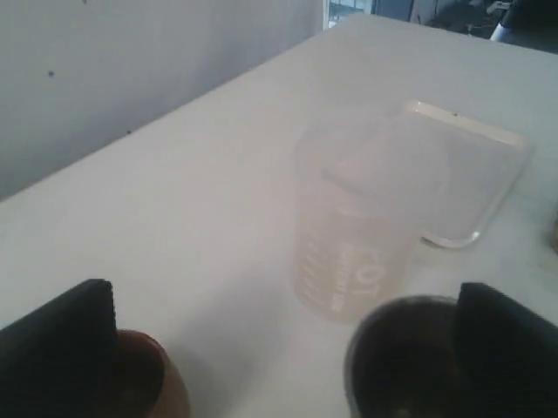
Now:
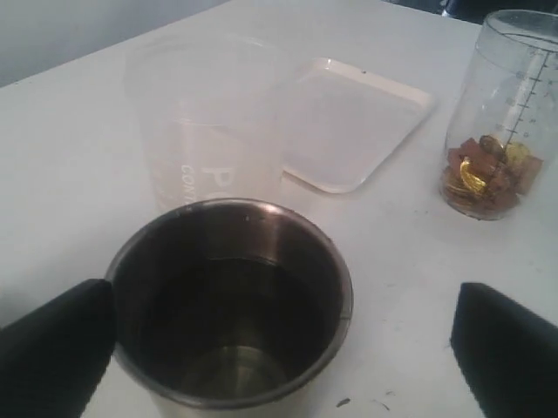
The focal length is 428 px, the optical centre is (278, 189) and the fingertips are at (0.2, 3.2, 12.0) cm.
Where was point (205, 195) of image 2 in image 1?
[358, 270]
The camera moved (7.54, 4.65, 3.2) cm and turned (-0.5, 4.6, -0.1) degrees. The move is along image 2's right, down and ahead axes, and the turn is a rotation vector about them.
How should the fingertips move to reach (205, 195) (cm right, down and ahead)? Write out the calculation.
Same point in image 1: (358, 270)
Lens distortion: small
Corrected for the turn = (358, 270) rotated by (0.5, -4.6, 0.1) degrees = (323, 265)
Shift in x = 323 - 205 = 118 px
Pixels from centre = 323 - 278 = 45 px
Depth = (focal length × move right - pixels from centre × move ahead) / shift = (428 × 7.54 - 45 × 3.2) / 118 = (3227.12 - 144) / 118 = 3083.12 / 118 = 26.1 cm
Right of the camera = (x - centre x) × depth / focal length = (205 - 278) × 26.1 / 428 = -4.5 cm
Down from the camera = (y - centre y) × depth / focal length = (195 - 189) × 26.1 / 428 = 0.4 cm
From the fingertips = (right, down, depth) - fingertips = (-4.5, 0.4, 26.1) - (0.2, 3.2, 12.0) = (-4.7, -2.8, 14.1) cm
Between the fingers? no
